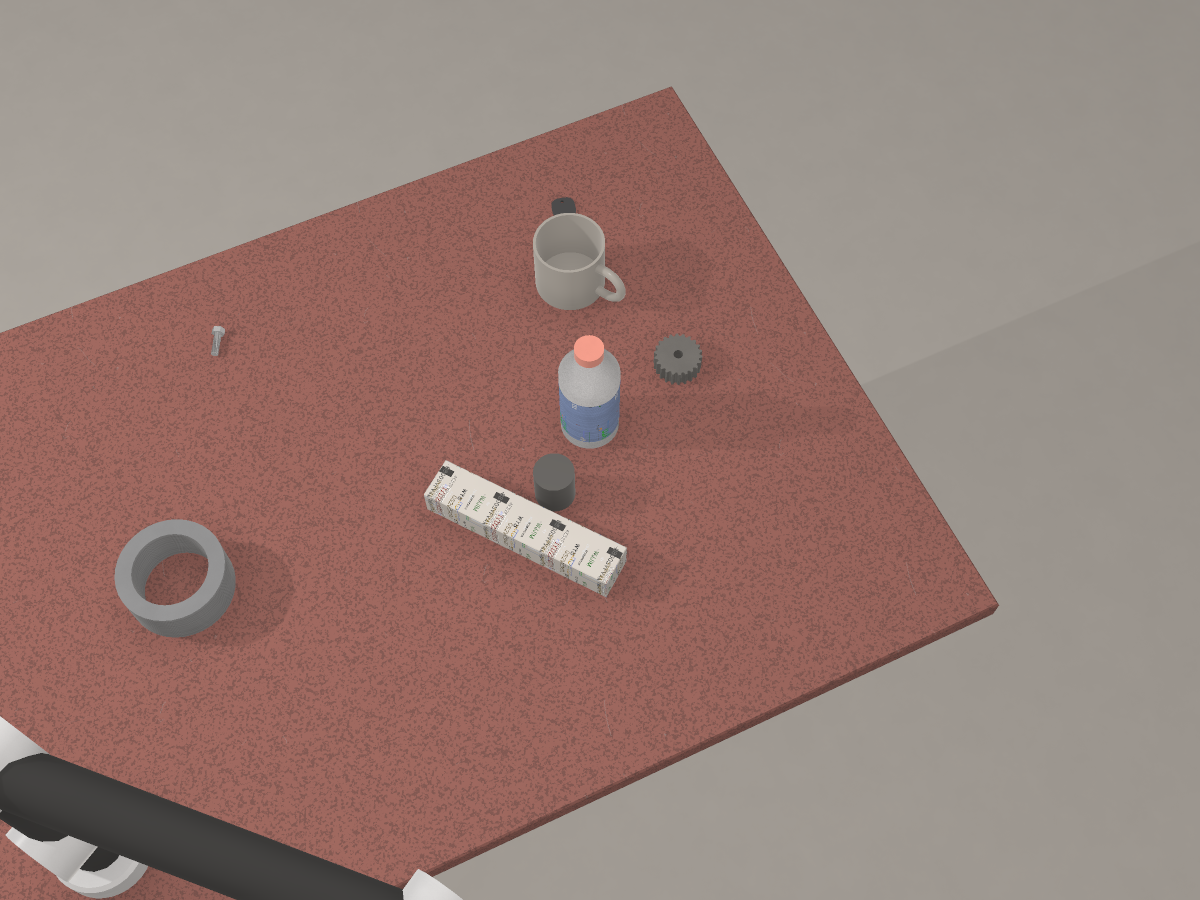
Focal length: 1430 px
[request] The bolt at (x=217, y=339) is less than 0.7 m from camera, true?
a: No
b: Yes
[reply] a: No
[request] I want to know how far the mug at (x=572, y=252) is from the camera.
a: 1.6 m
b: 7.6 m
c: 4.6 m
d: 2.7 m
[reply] a: 1.6 m
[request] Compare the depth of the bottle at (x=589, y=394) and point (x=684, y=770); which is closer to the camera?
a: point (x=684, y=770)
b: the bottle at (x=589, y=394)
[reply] b: the bottle at (x=589, y=394)
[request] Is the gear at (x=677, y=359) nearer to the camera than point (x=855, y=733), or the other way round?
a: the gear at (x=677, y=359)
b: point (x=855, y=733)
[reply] a: the gear at (x=677, y=359)
